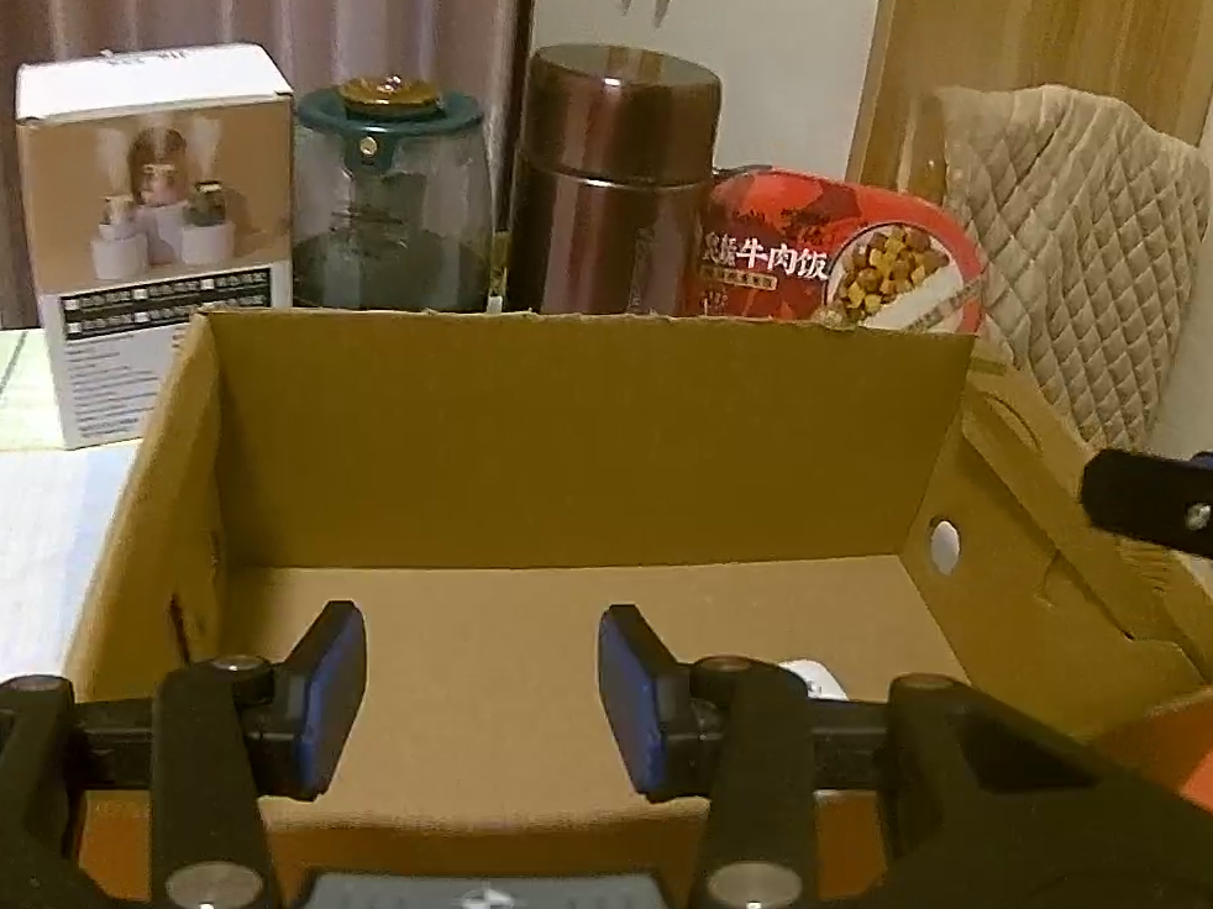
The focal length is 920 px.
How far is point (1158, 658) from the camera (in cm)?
24.3
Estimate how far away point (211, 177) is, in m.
0.415
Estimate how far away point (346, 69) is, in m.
1.288
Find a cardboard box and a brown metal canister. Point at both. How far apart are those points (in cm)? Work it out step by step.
Cardboard box: at (156, 163), depth ≈ 39.9 cm
Brown metal canister: at (616, 147), depth ≈ 46.8 cm
Offset across the image ≈ 22.3 cm
Depth offset = 46.8 - 39.9 = 6.9 cm
Total distance = √(offset across the image² + depth offset²) = √(22.3² + 6.9²) = 23.3 cm
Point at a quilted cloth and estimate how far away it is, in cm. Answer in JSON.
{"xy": [1082, 208], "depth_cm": 64.9}
